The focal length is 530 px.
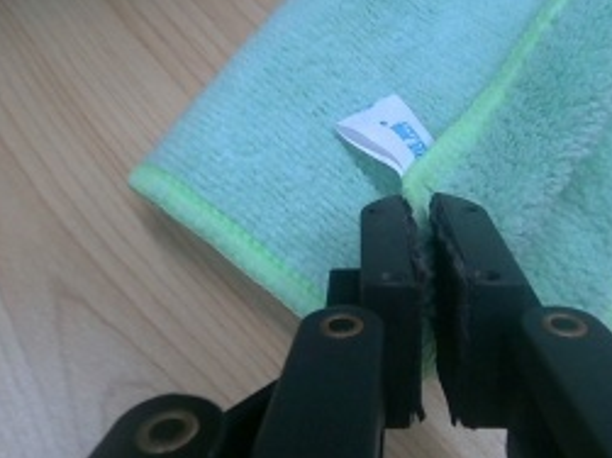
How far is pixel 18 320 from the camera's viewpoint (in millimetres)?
142

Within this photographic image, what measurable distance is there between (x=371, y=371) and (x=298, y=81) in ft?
0.312

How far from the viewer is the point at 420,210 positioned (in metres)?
0.109

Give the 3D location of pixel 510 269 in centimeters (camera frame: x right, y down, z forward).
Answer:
(3.0, 0.6, 7.5)

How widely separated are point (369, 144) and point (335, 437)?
8.2 cm

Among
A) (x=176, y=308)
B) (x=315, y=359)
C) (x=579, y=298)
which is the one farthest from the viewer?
(x=176, y=308)

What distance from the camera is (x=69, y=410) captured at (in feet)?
0.434

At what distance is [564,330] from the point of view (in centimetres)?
6.7

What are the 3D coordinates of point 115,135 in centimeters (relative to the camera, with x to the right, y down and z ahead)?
(-5.4, -2.7, 15.8)

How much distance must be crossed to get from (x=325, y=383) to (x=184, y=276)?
0.086m

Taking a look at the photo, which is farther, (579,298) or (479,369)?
(579,298)

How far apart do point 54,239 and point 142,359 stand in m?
0.042

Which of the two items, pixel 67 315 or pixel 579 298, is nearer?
pixel 579 298

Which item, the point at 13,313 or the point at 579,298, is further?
the point at 13,313

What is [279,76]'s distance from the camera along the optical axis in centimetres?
14.0

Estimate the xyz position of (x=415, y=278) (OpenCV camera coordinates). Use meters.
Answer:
(0.016, 0.007, 0.078)

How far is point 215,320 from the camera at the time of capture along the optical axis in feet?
0.443

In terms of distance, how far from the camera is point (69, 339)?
13.8cm

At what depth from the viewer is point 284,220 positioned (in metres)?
0.117

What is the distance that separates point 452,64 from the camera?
5.52 inches

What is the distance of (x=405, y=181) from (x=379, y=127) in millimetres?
18

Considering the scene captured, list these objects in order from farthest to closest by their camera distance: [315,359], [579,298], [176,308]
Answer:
[176,308]
[579,298]
[315,359]

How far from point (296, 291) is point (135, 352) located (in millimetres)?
52
